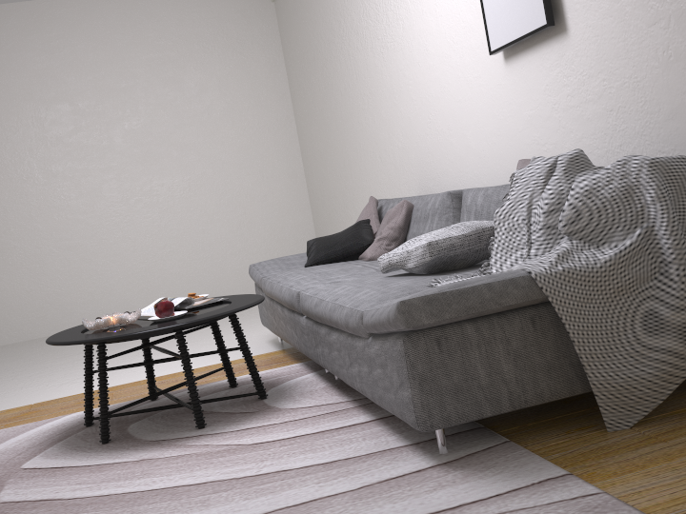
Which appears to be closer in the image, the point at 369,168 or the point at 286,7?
the point at 369,168

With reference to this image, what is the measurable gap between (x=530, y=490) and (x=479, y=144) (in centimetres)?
258

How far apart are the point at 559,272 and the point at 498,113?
1814 mm

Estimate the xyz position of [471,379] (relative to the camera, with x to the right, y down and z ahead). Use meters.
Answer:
(0.37, 0.35, 2.47)

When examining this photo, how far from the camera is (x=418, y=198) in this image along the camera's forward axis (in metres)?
4.56

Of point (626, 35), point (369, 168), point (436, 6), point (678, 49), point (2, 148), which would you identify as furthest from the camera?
point (2, 148)

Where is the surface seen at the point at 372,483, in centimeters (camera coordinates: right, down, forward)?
(8, 63, 238)

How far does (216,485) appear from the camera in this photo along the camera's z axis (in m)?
2.60

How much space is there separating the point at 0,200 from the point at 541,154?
5.87 metres

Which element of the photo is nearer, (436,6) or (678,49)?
(678,49)

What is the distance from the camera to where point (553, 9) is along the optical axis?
3.46m

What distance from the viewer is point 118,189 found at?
821cm

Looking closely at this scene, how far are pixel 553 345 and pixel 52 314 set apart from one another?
654cm

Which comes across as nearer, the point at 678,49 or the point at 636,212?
the point at 636,212

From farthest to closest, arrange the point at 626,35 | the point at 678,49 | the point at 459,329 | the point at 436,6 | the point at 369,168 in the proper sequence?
the point at 369,168 > the point at 436,6 > the point at 626,35 > the point at 678,49 > the point at 459,329

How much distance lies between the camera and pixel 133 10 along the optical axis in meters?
8.20

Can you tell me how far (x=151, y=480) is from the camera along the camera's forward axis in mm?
2769

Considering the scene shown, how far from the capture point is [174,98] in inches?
328

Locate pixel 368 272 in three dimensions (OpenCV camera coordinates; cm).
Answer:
(12, 7, 403)

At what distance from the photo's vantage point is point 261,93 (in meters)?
8.53

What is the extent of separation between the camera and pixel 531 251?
2830 mm

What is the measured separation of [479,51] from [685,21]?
1.56 m

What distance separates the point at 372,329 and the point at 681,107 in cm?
128
